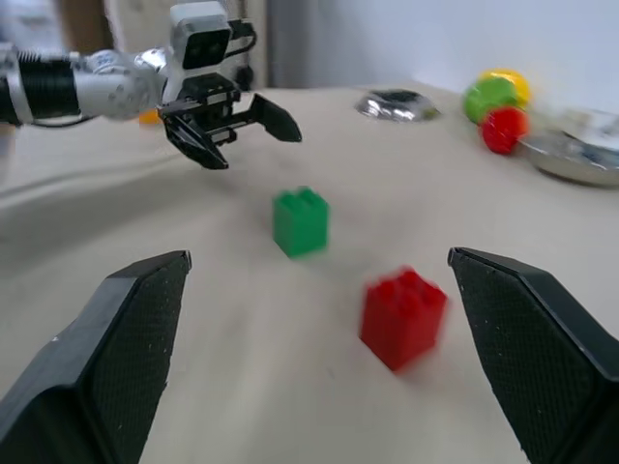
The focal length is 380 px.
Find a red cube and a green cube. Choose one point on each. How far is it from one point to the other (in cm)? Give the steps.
Red cube: at (404, 306), depth ≈ 18.2 cm
Green cube: at (300, 212), depth ≈ 26.8 cm
Offset in the image plane ≈ 7.1 cm
Depth offset = 26.8 − 18.2 = 8.6 cm
Distance = √(offset in the image plane² + depth offset²) = √(7.1² + 8.6²) = 11.2 cm
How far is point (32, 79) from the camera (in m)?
0.302
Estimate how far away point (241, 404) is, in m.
0.174
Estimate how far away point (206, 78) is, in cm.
34.3
